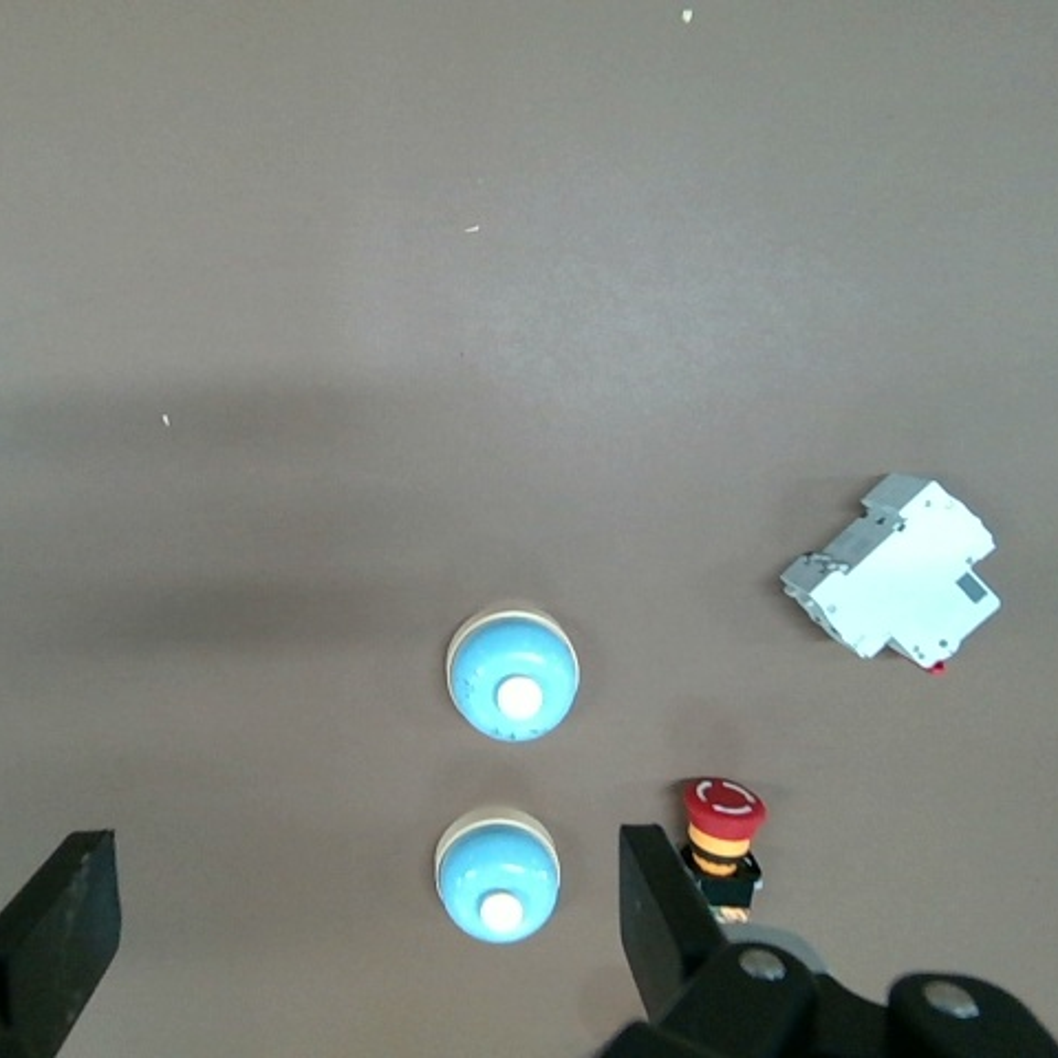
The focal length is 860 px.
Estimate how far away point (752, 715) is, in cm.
42.7
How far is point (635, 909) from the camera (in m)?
0.137
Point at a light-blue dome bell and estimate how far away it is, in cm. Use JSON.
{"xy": [514, 671], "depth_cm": 38.8}
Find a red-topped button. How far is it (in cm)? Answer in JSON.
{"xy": [724, 810], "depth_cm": 40.7}
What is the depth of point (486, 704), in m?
0.391
